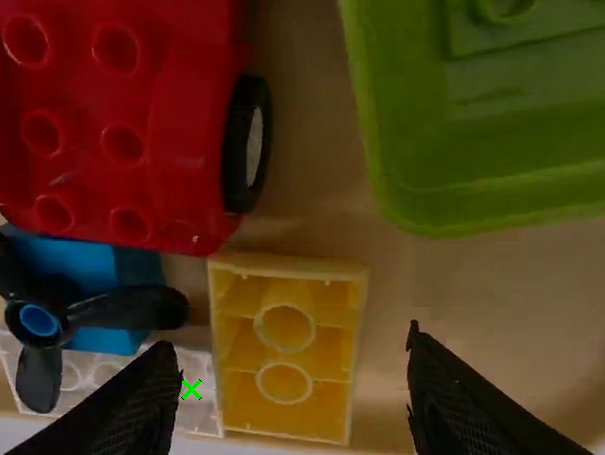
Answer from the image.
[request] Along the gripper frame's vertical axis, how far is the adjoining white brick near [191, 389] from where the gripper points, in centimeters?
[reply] down by 2.2 cm
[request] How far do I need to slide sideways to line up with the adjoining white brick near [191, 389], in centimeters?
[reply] left by 2.9 cm
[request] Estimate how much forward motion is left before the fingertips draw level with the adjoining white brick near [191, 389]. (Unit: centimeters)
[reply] 0.9 cm
